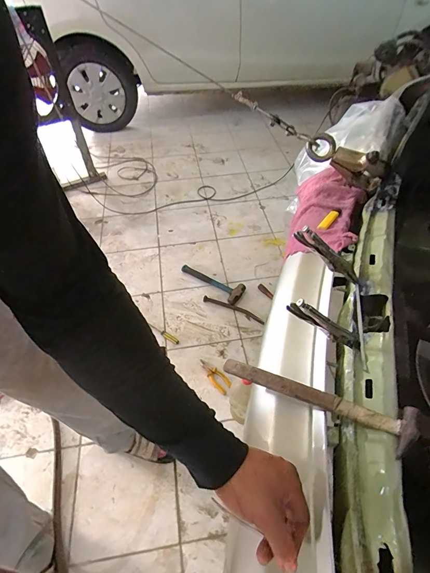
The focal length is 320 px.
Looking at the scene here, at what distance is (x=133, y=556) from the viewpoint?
88.5cm

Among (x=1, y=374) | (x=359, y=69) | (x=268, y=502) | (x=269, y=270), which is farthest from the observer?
(x=359, y=69)

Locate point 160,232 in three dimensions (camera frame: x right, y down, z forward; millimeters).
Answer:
(-304, -298, 1770)

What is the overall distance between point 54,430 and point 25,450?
102 mm

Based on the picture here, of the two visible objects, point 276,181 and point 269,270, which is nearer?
point 269,270

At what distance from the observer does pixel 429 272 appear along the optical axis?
3.170ft

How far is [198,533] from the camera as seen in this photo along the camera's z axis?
92.5 cm

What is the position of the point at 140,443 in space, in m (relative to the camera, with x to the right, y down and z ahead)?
(-0.234, 0.496, 1.008)

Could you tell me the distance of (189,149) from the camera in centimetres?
240.6

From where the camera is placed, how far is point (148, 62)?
225.0cm

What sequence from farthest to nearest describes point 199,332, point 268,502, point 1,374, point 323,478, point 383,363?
point 199,332 > point 1,374 > point 383,363 > point 323,478 > point 268,502

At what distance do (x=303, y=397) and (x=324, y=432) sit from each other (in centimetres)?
5.7

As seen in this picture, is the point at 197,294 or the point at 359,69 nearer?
the point at 197,294

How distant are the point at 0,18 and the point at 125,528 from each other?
44.80 inches

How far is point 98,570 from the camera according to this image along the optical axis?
858mm

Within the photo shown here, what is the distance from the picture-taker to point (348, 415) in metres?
0.432

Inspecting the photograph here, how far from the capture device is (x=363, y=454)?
0.411 meters

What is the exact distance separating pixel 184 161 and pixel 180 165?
0.061 m

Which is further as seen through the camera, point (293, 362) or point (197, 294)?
point (197, 294)

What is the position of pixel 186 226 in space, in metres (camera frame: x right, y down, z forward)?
(-0.160, -0.341, 1.801)

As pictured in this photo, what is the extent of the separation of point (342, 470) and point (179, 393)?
263 mm

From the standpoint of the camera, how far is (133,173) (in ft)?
7.165

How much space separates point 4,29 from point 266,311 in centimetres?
130.2
